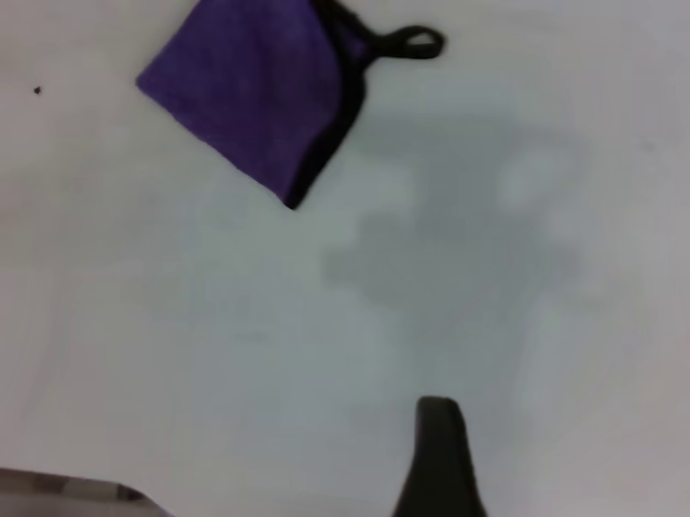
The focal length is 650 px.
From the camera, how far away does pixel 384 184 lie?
0.416 meters

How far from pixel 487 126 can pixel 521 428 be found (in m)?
0.197

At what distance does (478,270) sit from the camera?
1.385 ft

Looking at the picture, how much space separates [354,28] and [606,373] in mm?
273

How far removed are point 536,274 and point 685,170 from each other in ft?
0.370

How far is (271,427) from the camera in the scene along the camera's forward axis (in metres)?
0.432

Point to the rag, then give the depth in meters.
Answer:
[253,92], 0.403 meters

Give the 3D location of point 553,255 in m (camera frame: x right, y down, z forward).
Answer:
(0.137, -0.005, 0.422)

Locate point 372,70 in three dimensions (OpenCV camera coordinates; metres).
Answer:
(0.021, -0.121, 0.409)

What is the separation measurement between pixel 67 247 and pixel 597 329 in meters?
0.343

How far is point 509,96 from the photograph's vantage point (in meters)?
0.412

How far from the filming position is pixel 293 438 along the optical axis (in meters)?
0.433

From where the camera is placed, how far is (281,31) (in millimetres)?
396

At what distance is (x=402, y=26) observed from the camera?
408 mm

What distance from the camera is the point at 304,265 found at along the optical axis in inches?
16.54
